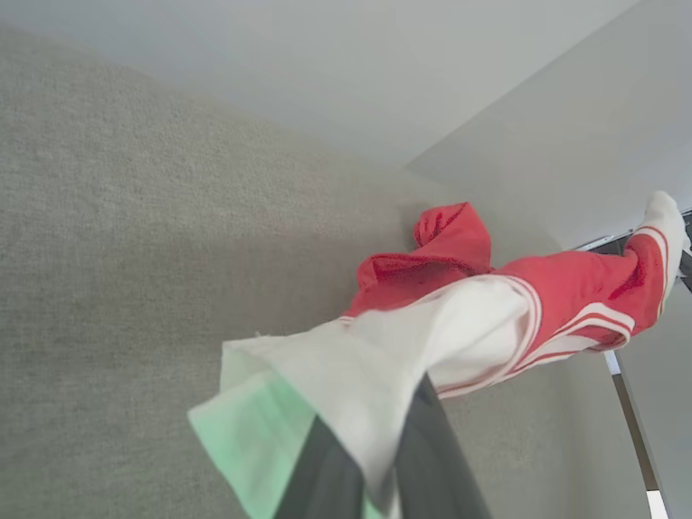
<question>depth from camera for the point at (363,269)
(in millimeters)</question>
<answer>324 millimeters.</answer>
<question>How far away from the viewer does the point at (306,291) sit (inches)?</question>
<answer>11.4 inches.</answer>
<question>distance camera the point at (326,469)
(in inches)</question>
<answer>2.6 inches.</answer>
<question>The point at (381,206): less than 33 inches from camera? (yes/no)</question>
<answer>Yes.</answer>
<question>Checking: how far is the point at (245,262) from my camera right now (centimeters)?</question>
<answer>26.8 centimeters.</answer>
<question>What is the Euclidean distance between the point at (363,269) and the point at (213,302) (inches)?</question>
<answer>4.6 inches.</answer>
